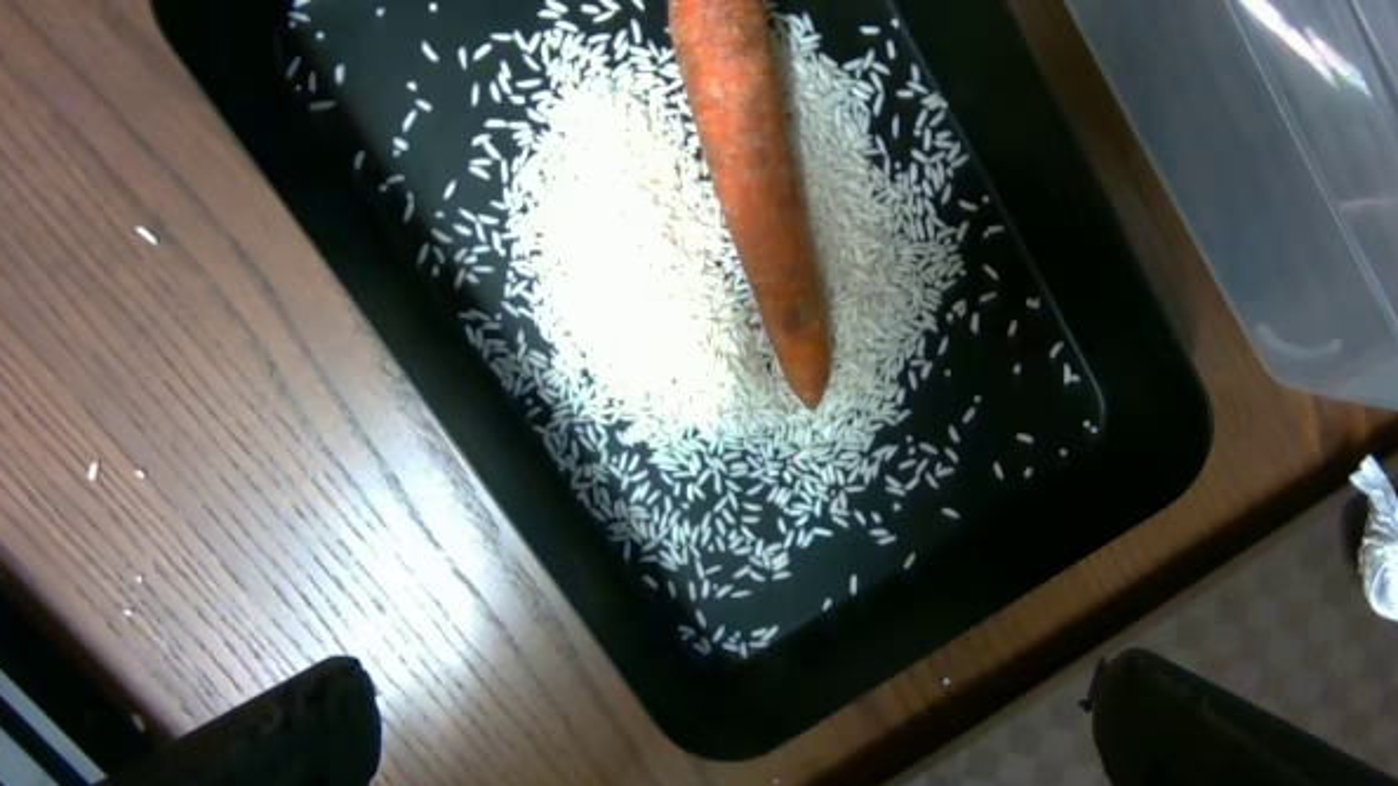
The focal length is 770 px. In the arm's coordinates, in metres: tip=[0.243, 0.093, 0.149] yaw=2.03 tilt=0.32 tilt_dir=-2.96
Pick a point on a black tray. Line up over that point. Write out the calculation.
Black tray: pixel (733, 707)
Going straight down, the gripper lands at: (683, 459)
Offset right in the image ≈ 0.016 m
Offset up in the image ≈ -0.080 m
Image right, in the arm's axes = (cos(yaw), sin(yaw)) = (cos(2.03), sin(2.03)) = (-0.443, 0.896)
Image up, in the arm's axes = (-sin(yaw), cos(yaw)) = (-0.896, -0.443)
Move = offset right * image right + offset up * image up = 0.016 * (-0.443, 0.896) + (-0.080) * (-0.896, -0.443) = (0.065, 0.050) m
Goal = tip + move = (0.243, 0.093) + (0.065, 0.050) = (0.308, 0.143) m
Length of the move = sqrt(0.065^2 + 0.050^2) = 0.082 m
Lined up before the move (within 0.02 m)? 0.082 >= 0.02, so no
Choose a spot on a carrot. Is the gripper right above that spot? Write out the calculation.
Carrot: pixel (728, 121)
Going straight down, the gripper lands at: (683, 459)
Offset right in the image ≈ 0.012 m
Offset up in the image ≈ 0.100 m
Image right, in the arm's axes = (cos(yaw), sin(yaw)) = (cos(2.03), sin(2.03)) = (-0.443, 0.896)
Image up, in the arm's axes = (-sin(yaw), cos(yaw)) = (-0.896, -0.443)
Move = offset right * image right + offset up * image up = 0.012 * (-0.443, 0.896) + 0.100 * (-0.896, -0.443) = (-0.095, -0.034) m
Goal = tip + move = (0.243, 0.093) + (-0.095, -0.034) = (0.148, 0.059) m
Length of the move = sqrt((-0.095)^2 + (-0.034)^2) = 0.101 m
Lined up (within 0.02 m)? 0.101 >= 0.02, so no
